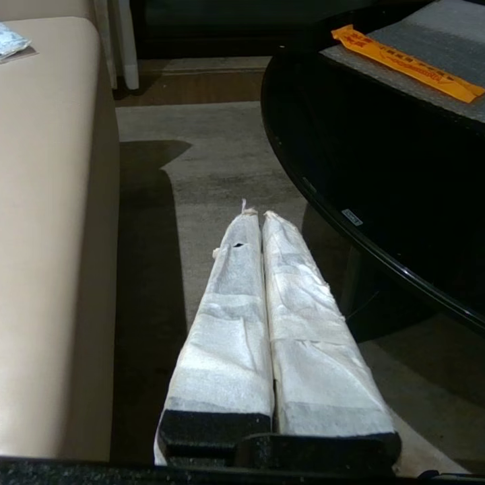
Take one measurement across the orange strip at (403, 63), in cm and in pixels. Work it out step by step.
Actual size ~ 26.4 cm
Opposite edges: (333, 30), (477, 98)
Size in the image = sqrt((477 - 333)**2 + (98 - 30)**2) = 159 px
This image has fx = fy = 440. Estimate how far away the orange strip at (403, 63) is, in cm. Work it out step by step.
Distance = focal length * actual size / size in the image = 440 * 26.4 / 159 = 73.1 cm
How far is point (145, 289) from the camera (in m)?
0.925
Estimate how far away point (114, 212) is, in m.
0.745
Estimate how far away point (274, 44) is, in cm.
165.5
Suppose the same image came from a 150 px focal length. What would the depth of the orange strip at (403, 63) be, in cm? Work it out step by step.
Distance = focal length * actual size / size in the image = 150 * 26.4 / 159 = 24.9 cm
